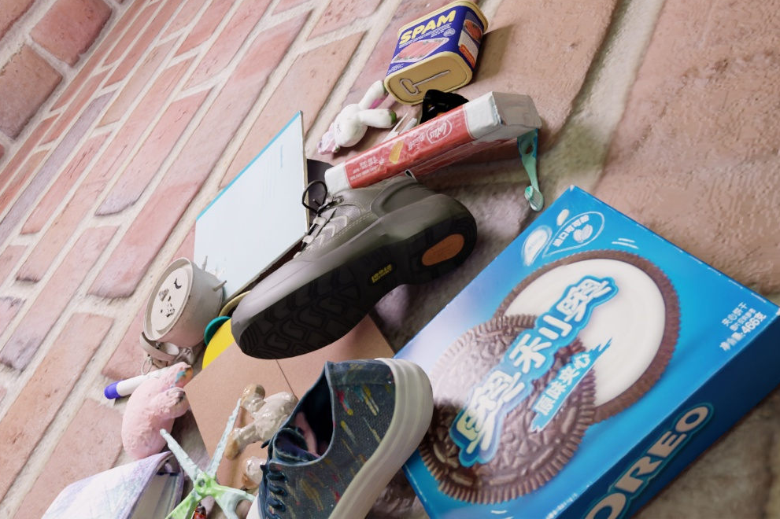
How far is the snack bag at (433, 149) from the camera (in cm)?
72.6
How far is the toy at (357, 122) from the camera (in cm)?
92.2
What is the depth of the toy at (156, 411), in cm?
79.3
